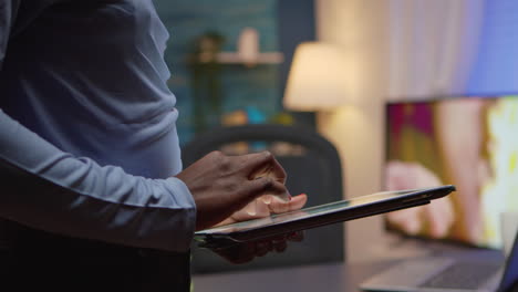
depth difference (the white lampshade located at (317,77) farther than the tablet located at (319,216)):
9.9 feet
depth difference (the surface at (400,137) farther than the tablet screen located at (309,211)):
4.9 feet
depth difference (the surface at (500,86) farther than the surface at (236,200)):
7.0 feet
